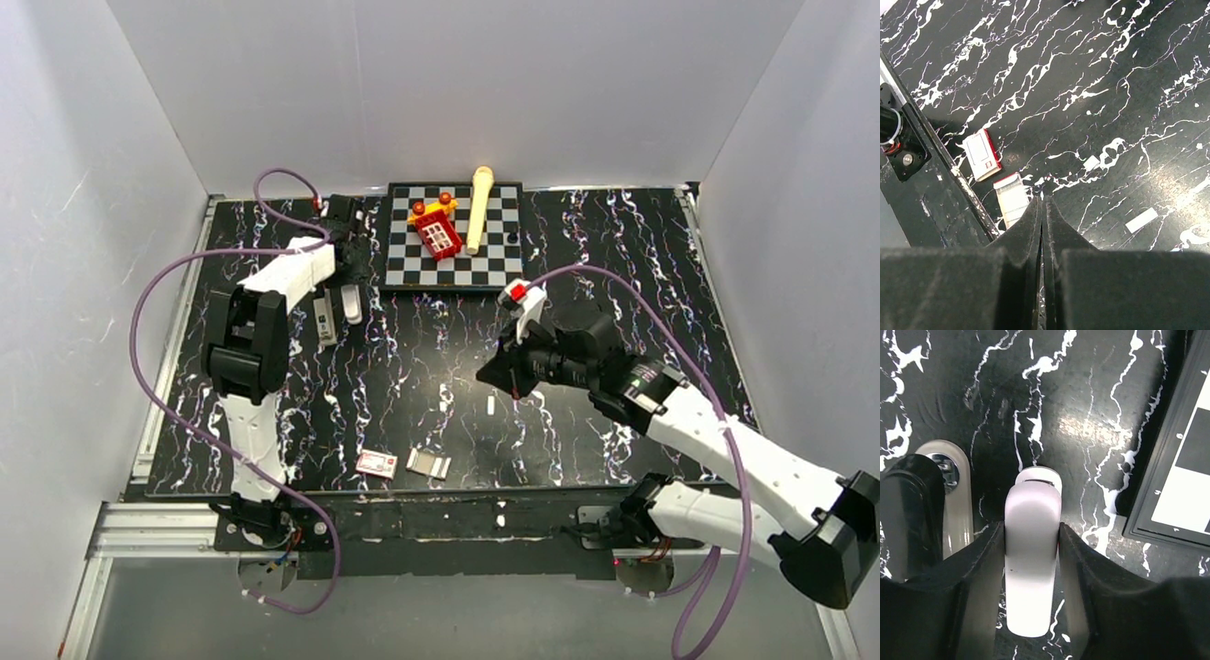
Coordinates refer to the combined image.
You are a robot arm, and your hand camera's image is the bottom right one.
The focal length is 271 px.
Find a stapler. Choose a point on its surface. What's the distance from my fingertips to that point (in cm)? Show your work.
Where the fingertips would meet: at (1030, 530), depth: about 14.9 cm
Stapler: at (1033, 498), depth: about 12.8 cm
Ahead = object depth - fingertip depth = 12.8 - 14.9 = -2.1 cm
Right of the fingertips: about 0.1 cm
Down from the fingertips: about -1.7 cm
Straight-line distance = sqrt(ahead^2 + right^2 + down^2) = sqrt((-2.1)^2 + 0.1^2 + (-1.7)^2) = 2.7 cm
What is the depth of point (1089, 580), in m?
0.07
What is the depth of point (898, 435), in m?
0.18
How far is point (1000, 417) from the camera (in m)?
0.17
